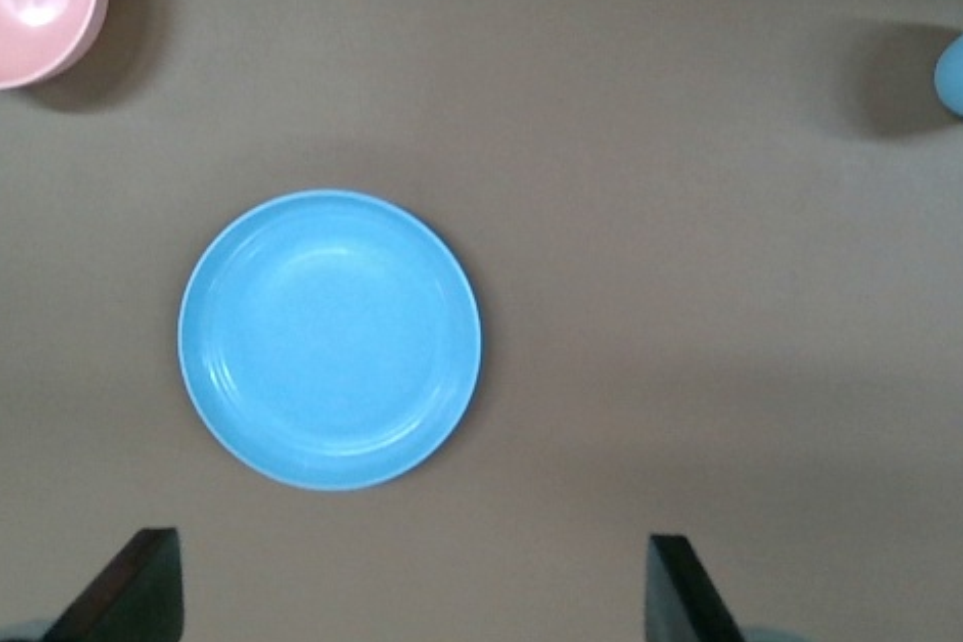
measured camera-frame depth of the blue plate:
53.8 cm
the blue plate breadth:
20.0 cm
